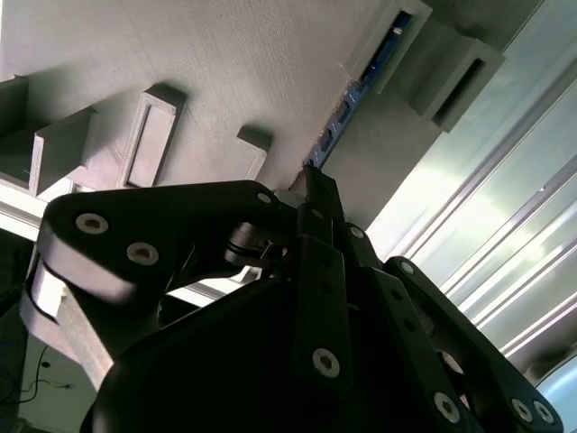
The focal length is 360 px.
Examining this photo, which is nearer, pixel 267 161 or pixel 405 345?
pixel 405 345

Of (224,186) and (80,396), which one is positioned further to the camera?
(80,396)

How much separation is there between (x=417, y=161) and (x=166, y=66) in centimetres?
13.3

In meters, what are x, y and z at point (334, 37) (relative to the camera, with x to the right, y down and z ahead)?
(0.021, -0.078, 0.157)

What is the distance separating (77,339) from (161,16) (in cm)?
14.0

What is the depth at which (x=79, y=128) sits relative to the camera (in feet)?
0.57

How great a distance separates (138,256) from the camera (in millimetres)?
75

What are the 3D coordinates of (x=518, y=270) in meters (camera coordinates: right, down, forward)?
(0.148, 0.036, 0.227)

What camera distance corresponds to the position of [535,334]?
0.838 feet

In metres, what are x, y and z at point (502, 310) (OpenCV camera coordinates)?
(0.150, 0.068, 0.246)

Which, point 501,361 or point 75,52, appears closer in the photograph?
point 501,361

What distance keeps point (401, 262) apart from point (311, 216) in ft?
0.12

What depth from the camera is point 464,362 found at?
9.8cm

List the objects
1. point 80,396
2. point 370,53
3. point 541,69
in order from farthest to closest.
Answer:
point 80,396 > point 541,69 > point 370,53

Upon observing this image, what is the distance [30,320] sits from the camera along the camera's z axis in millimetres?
84

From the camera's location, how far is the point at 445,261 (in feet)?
0.74

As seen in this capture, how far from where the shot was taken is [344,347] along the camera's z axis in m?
0.07

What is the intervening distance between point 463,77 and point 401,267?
0.09m

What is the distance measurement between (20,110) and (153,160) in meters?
0.07

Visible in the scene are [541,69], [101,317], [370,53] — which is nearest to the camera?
[101,317]

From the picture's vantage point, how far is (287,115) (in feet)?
0.58

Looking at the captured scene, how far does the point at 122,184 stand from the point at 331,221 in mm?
121

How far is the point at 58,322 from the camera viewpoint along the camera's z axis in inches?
3.08
